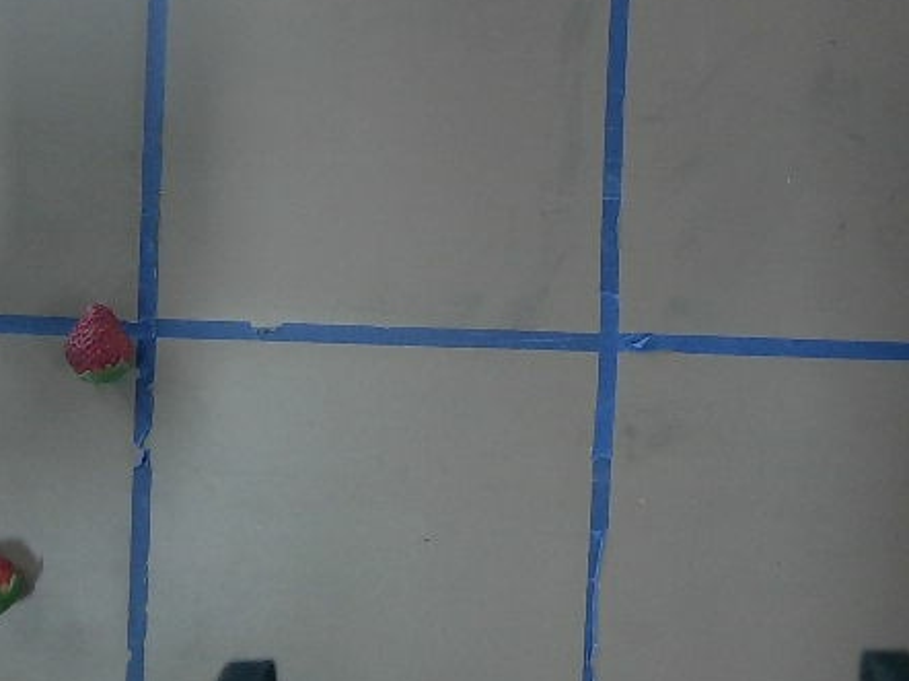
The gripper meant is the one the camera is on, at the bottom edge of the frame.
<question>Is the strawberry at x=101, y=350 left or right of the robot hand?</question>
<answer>Left</answer>
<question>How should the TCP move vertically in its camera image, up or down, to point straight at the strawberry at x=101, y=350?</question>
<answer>Up</answer>
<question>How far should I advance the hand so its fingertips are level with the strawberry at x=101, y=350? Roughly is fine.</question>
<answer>About 32 cm</answer>
